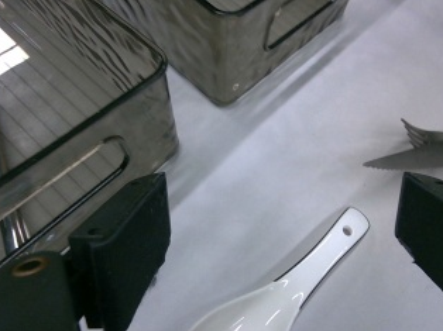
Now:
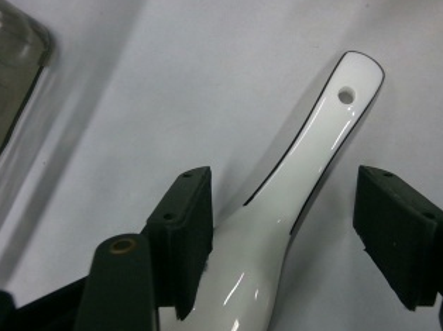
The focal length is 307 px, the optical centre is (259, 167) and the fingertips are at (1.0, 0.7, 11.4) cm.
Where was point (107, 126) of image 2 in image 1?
[193, 207]
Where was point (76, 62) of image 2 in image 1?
[186, 163]
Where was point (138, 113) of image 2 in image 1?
[216, 205]
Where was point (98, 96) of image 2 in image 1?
[193, 187]
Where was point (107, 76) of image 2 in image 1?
[203, 178]
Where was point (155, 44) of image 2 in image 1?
[239, 168]
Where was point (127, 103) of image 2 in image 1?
[211, 197]
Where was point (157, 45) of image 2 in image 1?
[239, 169]
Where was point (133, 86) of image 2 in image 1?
[218, 189]
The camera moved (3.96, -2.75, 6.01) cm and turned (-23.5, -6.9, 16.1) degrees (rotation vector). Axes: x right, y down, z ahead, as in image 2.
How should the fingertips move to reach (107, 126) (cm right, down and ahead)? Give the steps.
Same point in image 1: (193, 207)
Lens distortion: small
With the camera's turn undone = (193, 207) rotated by (23.5, 6.9, -16.1) degrees = (226, 92)
Disparity in x = 226 - 107 = 119 px
Pixels from centre = 226 - 259 = -33 px
Depth = (focal length * move right - pixels from centre * move ahead) / disparity = (307 * 3.96 - (-33) * 6.01) / 119 = (1215.72 - (-198.33)) / 119 = 1414.05 / 119 = 11.9 cm
Right of the camera = (x - centre x) * depth / focal length = (107 - 259) * 11.9 / 307 = -5.9 cm
Down from the camera = (y - centre y) * depth / focal length = (126 - 167) * 11.9 / 307 = -1.6 cm
From the fingertips = (right, down, depth) - fingertips = (-5.9, -1.6, 11.9) - (1.0, 0.7, 11.4) = (-6.9, -2.3, 0.5) cm
Would the fingertips close on that exact spot? no
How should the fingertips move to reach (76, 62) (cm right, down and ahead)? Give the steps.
Same point in image 1: (186, 163)
Lens distortion: small
With the camera's turn undone = (186, 163) rotated by (23.5, 6.9, -16.1) degrees = (203, 49)
Disparity in x = 203 - 76 = 127 px
Pixels from centre = 203 - 259 = -56 px
Depth = (focal length * move right - pixels from centre * move ahead) / disparity = (307 * 3.96 - (-56) * 6.01) / 127 = (1215.72 - (-336.56)) / 127 = 1552.28 / 127 = 12.2 cm
Right of the camera = (x - centre x) * depth / focal length = (76 - 259) * 12.2 / 307 = -7.3 cm
Down from the camera = (y - centre y) * depth / focal length = (62 - 167) * 12.2 / 307 = -4.2 cm
From the fingertips = (right, down, depth) - fingertips = (-7.3, -4.2, 12.2) - (1.0, 0.7, 11.4) = (-8.3, -4.9, 0.8) cm
Would the fingertips close on that exact spot? no
